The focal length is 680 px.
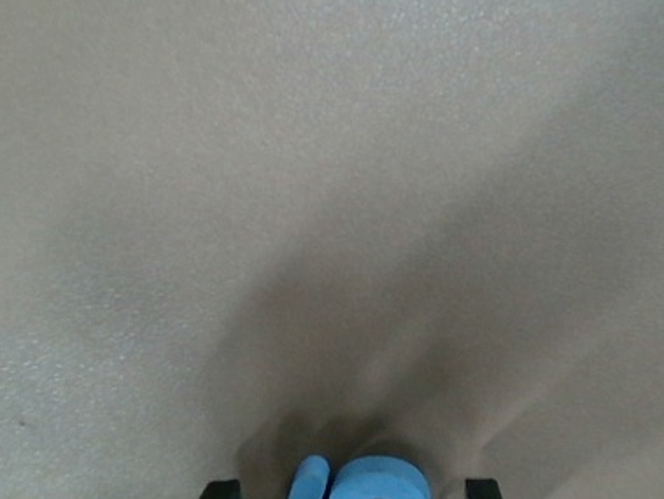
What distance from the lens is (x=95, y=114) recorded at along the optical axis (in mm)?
150

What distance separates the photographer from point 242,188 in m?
0.150

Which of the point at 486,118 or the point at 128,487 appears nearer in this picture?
the point at 486,118

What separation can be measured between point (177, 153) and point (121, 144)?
12 millimetres

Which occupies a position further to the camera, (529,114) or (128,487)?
(128,487)

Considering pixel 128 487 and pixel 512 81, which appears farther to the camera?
pixel 128 487

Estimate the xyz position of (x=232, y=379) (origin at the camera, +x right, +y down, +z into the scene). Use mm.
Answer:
(-23, 30, 158)

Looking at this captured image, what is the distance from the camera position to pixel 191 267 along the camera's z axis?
0.154 metres

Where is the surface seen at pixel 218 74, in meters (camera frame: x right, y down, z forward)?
(-0.024, -0.037, 0.146)

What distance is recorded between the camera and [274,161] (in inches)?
5.85

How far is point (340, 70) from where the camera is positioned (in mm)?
144

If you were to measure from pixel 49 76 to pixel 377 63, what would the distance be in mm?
69

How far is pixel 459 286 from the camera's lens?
150 millimetres

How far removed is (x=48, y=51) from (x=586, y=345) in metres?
0.133

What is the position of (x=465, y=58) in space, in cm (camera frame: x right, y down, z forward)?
(2.8, -4.0, 14.1)

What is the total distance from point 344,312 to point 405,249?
0.020 metres

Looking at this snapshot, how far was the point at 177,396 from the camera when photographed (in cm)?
15.9

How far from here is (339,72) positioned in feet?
0.473

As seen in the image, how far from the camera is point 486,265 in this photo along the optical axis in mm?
148

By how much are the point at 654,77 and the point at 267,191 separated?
86 mm
